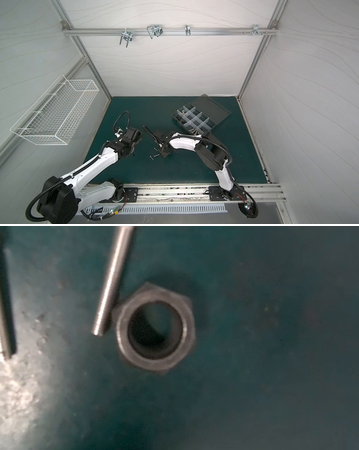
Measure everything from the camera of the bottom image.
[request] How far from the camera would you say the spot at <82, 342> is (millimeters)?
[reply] 84 mm.
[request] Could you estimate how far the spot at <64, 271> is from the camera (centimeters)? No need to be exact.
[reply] 8 cm.
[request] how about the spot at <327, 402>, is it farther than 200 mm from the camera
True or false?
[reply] False.
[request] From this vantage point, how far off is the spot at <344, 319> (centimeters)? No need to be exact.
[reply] 10 cm.
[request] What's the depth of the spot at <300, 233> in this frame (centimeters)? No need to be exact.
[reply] 9 cm.
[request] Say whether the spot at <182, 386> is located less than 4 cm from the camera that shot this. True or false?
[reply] False.
